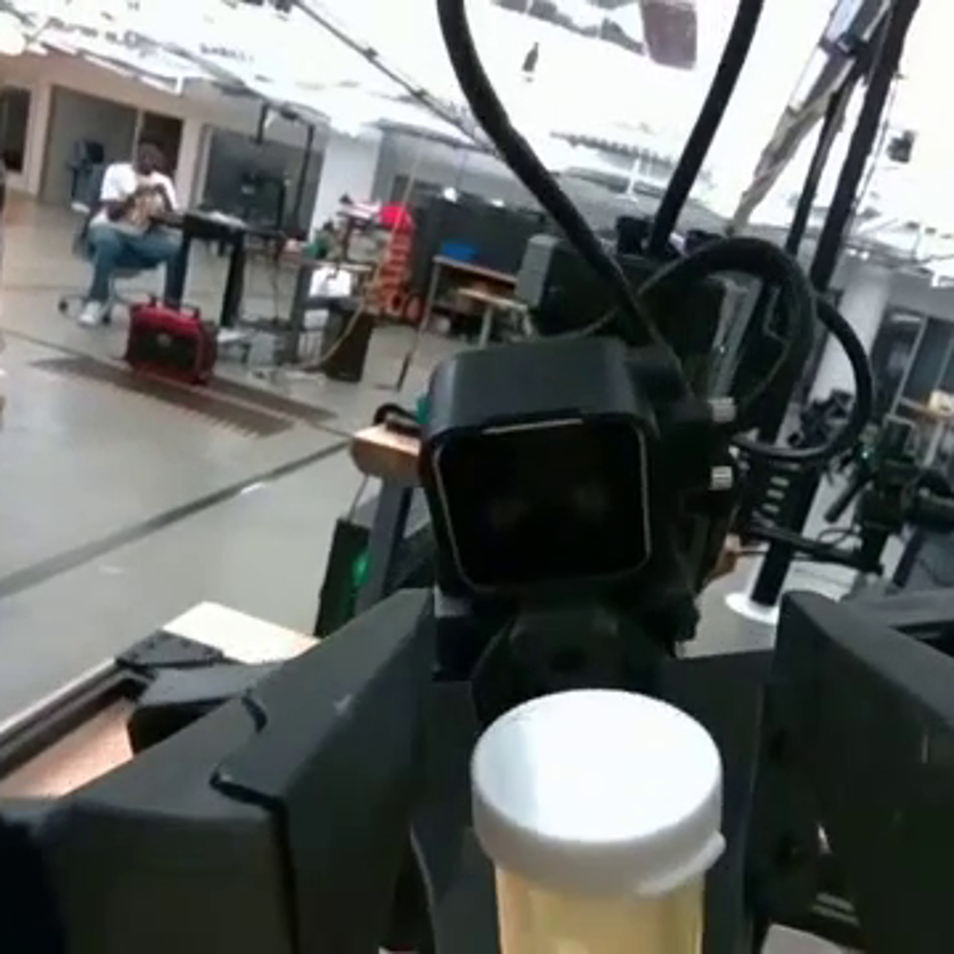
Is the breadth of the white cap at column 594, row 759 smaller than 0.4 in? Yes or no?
No.
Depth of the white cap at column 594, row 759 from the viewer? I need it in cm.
9.1
